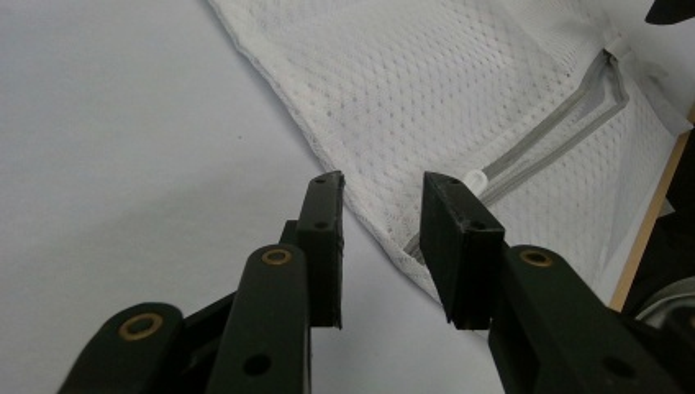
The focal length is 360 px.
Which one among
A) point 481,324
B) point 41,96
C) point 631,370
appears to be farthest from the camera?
point 41,96

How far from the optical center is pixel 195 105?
12.5 cm

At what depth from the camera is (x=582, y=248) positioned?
0.590 feet

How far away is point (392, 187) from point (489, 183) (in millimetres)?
53

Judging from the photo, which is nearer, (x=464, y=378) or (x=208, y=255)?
(x=208, y=255)

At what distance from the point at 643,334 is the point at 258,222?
4.07 inches

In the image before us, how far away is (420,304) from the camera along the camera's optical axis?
0.138m

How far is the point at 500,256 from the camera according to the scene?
0.073 meters

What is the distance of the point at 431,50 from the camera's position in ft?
0.581

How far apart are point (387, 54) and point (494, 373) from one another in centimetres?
14.5

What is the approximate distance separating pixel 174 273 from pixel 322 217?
0.190 ft

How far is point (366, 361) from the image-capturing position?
12.4 cm

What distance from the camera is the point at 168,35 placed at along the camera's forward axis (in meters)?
0.128

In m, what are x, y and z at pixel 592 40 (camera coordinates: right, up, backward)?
(0.178, 0.113, -0.254)

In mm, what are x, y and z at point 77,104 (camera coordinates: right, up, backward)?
(-84, 29, -111)

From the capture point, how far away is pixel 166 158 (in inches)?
4.59

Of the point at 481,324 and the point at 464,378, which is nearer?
the point at 481,324
